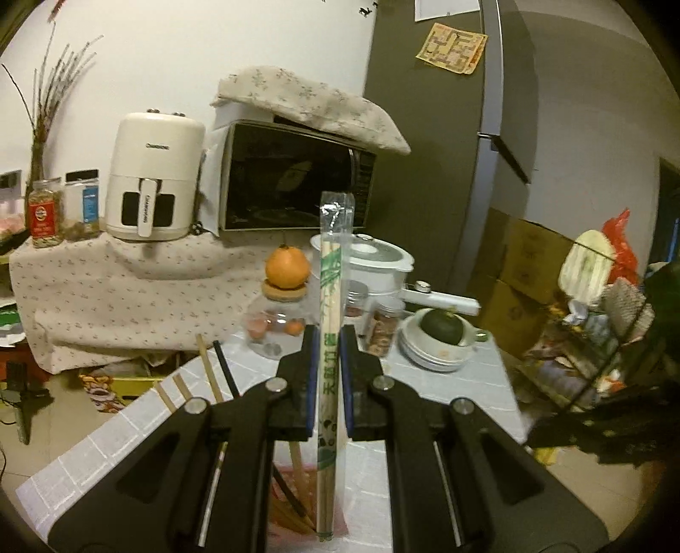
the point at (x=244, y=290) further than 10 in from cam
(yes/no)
yes

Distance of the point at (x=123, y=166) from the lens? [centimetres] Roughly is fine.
About 40 cm from the camera.

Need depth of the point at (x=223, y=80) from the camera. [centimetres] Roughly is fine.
35 cm, roughly.

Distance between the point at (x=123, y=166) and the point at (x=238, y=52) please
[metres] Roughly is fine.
Straight line: 0.56 m.

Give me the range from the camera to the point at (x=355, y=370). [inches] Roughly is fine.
3 in.

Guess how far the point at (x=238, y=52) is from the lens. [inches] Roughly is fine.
24 in.

